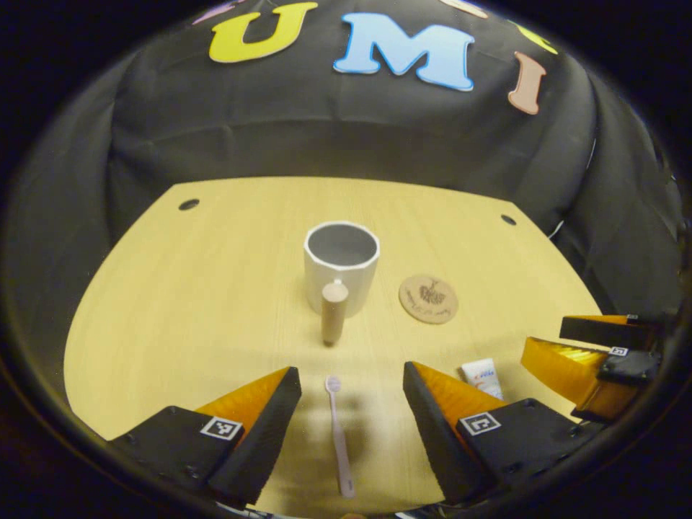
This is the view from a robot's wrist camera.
1. Quick one: depth of the pale pink toothbrush at 339,433, in centimeters? Answer in JSON.
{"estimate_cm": 17}
2. How far from the camera would you say the wooden desktop at 192,302 is, in centimeters? Answer in JSON.
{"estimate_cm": 27}
3. How far into the scene is the wooden handle at 334,311, counting from the camera, in centimeters? Answer in JSON.
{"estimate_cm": 19}
4. Need depth of the round cork coaster at 429,298 from the camera. Give it in centimeters. Answer in JSON.
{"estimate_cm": 32}
5. Between the pale pink toothbrush at 339,433 and the wooden handle at 334,311, how far is it, in centimeters? Answer in JSON.
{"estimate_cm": 15}
